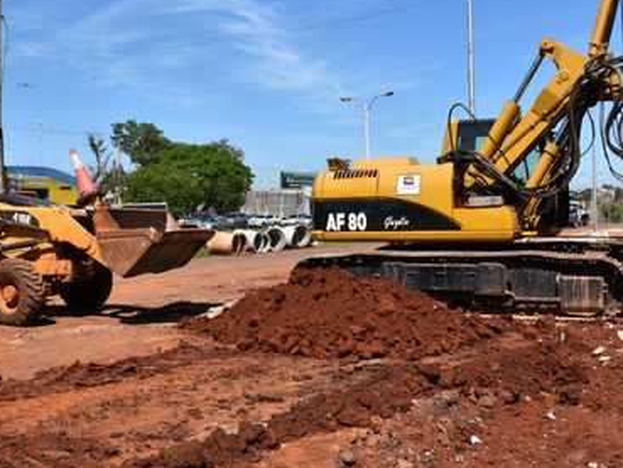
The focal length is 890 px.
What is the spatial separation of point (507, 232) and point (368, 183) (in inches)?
77.9

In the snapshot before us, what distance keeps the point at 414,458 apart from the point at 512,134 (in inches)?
282

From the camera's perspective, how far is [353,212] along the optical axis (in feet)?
40.6

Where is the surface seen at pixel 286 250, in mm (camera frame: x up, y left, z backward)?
(-612, 924, -32231)

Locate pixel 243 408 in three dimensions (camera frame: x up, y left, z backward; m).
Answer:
(-1.34, 0.52, -6.86)

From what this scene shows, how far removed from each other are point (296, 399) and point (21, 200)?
6288mm

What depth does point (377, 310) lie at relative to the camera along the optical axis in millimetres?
10227

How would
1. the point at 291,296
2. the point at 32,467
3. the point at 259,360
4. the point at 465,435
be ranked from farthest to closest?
the point at 291,296 > the point at 259,360 > the point at 465,435 > the point at 32,467

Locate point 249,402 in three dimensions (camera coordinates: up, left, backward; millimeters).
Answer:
(-1336, 496, -7040)

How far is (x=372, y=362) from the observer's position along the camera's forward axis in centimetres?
896

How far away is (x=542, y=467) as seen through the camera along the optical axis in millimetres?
5896

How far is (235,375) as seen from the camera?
8187mm

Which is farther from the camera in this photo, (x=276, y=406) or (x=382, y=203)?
(x=382, y=203)

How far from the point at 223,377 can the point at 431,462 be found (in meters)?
2.77

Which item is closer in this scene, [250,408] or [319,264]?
[250,408]

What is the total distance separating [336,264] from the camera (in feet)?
41.1

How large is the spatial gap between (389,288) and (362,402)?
169 inches

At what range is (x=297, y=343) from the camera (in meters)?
9.59

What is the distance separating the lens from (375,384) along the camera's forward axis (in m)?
7.34

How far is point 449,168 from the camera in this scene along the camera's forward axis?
11982 mm

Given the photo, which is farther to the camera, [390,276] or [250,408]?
[390,276]

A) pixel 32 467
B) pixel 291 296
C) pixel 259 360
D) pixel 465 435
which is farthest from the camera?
pixel 291 296

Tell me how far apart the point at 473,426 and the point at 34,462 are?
3.14 metres
